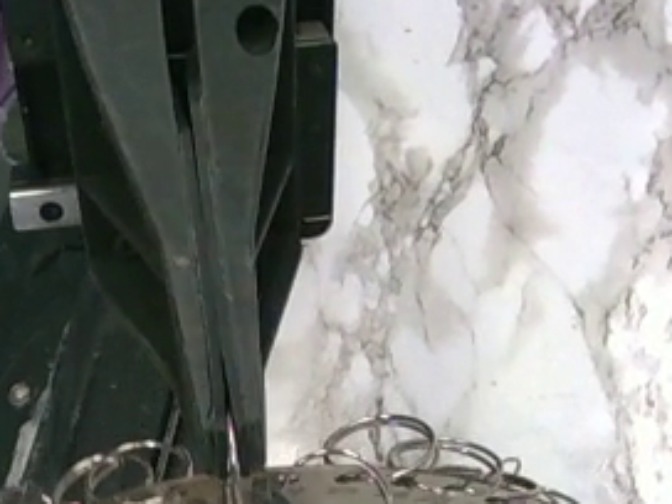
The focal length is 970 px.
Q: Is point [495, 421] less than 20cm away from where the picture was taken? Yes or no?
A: No
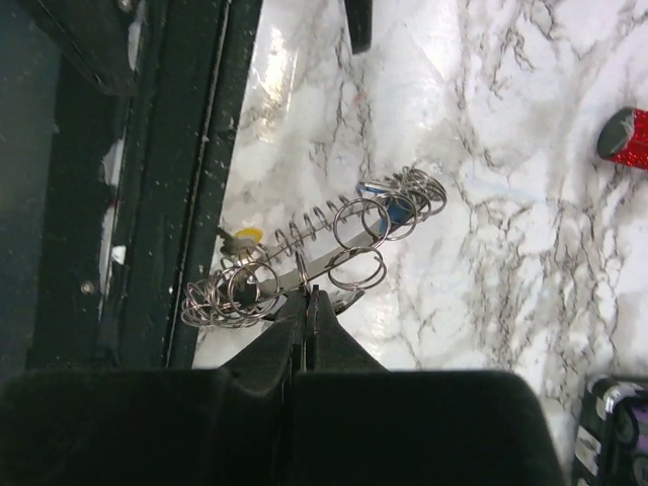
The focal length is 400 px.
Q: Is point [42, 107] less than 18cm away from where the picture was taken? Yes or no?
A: No
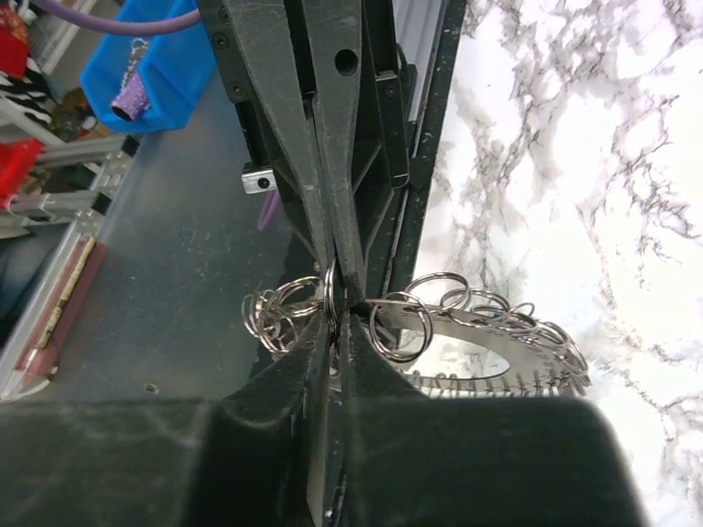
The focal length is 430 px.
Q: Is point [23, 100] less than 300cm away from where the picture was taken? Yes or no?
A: Yes
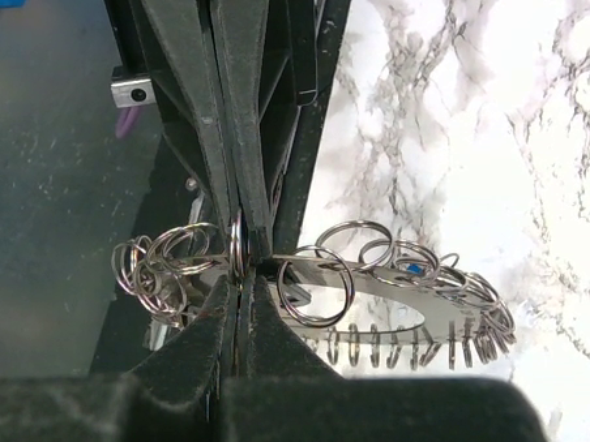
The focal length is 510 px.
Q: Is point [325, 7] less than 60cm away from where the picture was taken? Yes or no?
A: Yes
